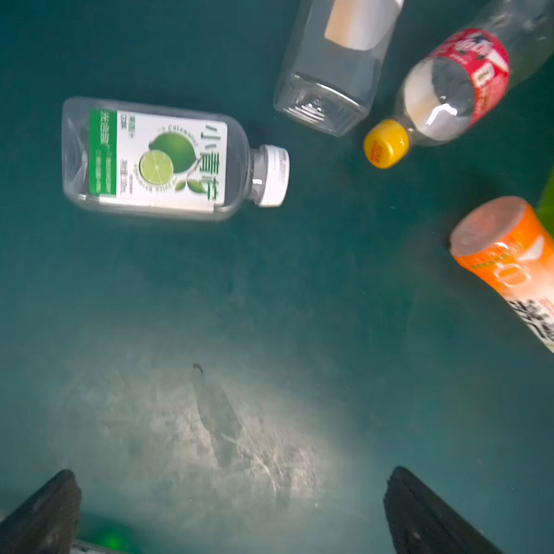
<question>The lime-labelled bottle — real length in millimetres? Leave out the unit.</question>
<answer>158</answer>
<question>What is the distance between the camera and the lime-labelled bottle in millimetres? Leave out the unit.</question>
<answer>217</answer>
